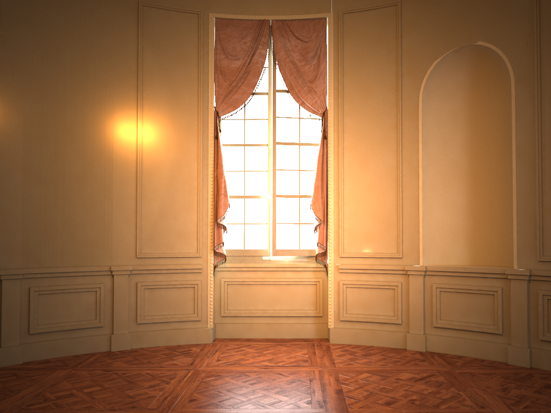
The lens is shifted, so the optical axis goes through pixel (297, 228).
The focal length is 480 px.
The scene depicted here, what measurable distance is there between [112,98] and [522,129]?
415 cm

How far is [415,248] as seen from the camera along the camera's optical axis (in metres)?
5.09

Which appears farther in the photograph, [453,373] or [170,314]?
[170,314]

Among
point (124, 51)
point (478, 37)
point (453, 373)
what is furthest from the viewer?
point (124, 51)

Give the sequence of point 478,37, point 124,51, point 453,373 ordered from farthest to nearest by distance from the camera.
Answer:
point 124,51
point 478,37
point 453,373

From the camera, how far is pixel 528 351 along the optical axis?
433 cm

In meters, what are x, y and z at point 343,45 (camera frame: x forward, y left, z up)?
(5.43, -0.52, 2.09)

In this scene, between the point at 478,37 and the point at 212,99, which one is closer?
the point at 478,37

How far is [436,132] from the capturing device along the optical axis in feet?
17.2

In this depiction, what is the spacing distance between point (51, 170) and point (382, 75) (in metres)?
3.61

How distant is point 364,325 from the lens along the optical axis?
208 inches

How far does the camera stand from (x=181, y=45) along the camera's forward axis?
5385mm

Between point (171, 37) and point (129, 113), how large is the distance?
1.00 meters

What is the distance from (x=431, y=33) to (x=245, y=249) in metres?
3.15

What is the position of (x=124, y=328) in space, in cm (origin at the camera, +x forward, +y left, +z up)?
(504, 183, -106)

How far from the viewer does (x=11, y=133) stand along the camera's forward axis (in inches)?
177

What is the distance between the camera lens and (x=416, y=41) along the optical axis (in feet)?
16.8

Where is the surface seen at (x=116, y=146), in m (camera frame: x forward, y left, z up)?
(5.09, 1.93, 0.87)

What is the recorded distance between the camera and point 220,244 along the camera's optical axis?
211 inches

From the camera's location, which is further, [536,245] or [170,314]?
[170,314]

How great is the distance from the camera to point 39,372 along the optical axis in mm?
4163

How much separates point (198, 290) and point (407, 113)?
3.01 m

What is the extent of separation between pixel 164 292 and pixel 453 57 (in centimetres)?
402
